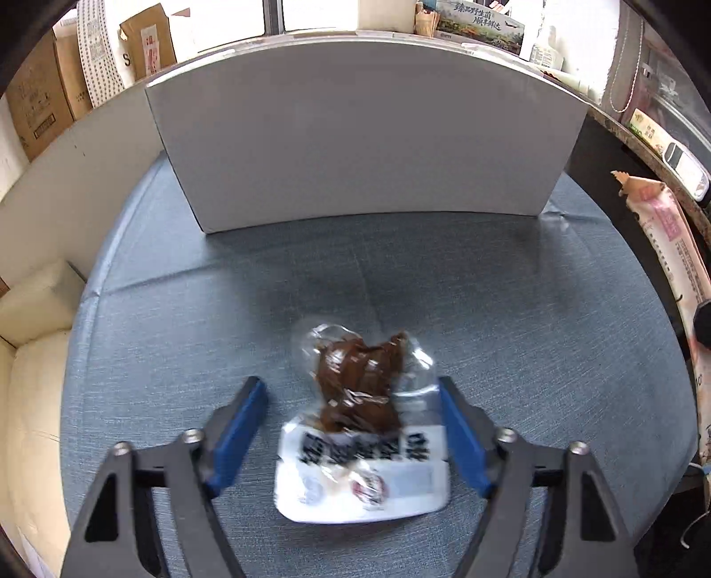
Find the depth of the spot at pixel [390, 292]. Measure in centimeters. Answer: 14.9cm
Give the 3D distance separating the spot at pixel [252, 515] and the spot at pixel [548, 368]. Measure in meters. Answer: 0.170m
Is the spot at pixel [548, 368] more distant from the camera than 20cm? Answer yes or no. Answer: no
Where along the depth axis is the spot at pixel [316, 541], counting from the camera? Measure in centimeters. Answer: 8.5cm
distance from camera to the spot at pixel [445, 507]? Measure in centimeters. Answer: 9.2cm
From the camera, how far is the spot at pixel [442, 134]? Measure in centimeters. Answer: 13.0cm
